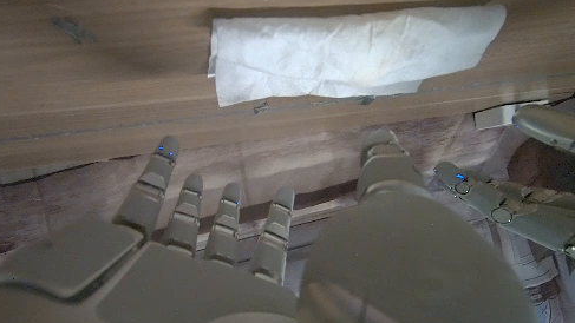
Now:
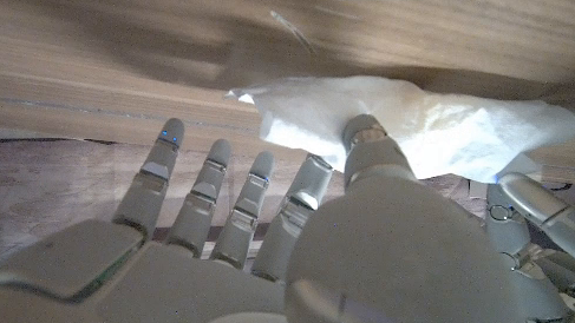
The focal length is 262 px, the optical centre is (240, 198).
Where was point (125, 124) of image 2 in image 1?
[142, 134]
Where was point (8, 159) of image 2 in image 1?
[51, 191]
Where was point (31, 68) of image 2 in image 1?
[73, 102]
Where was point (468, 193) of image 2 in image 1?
[474, 126]
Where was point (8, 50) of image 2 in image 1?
[60, 91]
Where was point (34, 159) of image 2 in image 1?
[72, 186]
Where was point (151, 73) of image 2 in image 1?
[159, 82]
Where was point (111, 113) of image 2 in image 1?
[131, 126]
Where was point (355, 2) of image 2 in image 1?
out of view
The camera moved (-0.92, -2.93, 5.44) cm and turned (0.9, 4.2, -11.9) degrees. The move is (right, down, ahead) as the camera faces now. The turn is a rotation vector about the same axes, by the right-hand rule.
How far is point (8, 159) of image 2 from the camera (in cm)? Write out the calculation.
Same point in image 1: (51, 191)
Lens distortion: small
With the camera's turn undone = (51, 191) rotated by (-0.9, -4.2, 11.9) degrees = (26, 152)
Disparity in x = 26 - 8 = 18 px
Pixels from centre = 26 - 240 = -214 px
Depth = (focal length * move right - pixels from centre * move ahead) / disparity = (262 * (-0.92) - (-214) * 5.44) / 18 = (-241.04 - (-1164.16)) / 18 = 923.12 / 18 = 51.3 cm
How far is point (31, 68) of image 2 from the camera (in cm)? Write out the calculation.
Same point in image 1: (73, 102)
Lens distortion: small, but non-square pixels can throw off triangulation
Estimated depth: about 18.0 cm
